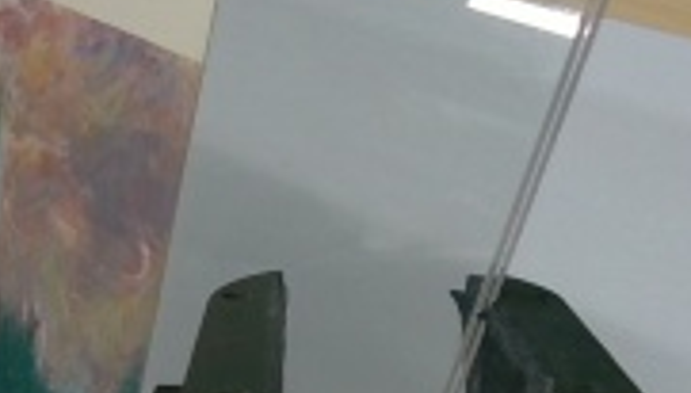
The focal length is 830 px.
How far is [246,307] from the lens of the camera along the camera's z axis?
9.5 cm

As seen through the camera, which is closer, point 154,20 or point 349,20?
point 349,20

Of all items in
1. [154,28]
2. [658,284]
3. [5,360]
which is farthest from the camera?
[658,284]

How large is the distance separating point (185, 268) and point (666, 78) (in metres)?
0.30

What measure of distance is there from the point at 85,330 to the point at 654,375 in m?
0.21

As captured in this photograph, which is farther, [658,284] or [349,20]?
[658,284]

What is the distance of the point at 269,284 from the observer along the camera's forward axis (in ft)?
0.34

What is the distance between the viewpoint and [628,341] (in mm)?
295

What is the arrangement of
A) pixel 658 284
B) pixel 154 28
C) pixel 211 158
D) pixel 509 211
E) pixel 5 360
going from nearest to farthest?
pixel 509 211
pixel 211 158
pixel 154 28
pixel 5 360
pixel 658 284

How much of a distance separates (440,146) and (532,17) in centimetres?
2.4

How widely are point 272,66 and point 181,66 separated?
0.066 feet

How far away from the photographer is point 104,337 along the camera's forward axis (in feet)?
0.47

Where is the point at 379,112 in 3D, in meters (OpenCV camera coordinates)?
(0.004, -0.009, 0.096)

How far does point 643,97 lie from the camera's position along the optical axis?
14.54 inches

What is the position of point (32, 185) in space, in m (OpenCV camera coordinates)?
(-0.058, -0.002, 0.153)

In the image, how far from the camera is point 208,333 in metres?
0.09

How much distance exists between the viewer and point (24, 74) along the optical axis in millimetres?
151

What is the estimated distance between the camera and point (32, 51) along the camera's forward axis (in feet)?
0.49

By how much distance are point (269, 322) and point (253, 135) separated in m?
0.03

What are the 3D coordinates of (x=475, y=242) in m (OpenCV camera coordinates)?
(0.014, 0.005, 0.090)

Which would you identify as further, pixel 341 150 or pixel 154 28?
pixel 154 28

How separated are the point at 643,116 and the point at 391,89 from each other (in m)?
0.29

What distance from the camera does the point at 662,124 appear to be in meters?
0.36
